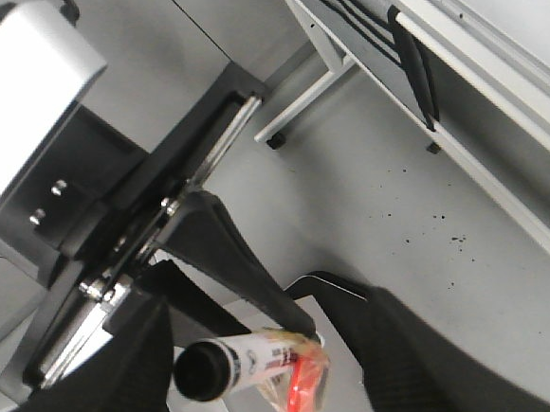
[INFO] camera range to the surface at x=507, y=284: 988 mm
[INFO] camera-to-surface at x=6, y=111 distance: 118 mm
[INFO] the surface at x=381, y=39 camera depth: 535 mm
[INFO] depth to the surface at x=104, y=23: 914 mm
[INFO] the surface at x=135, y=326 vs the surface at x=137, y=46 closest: The surface at x=135, y=326
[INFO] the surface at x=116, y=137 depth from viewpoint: 176 mm
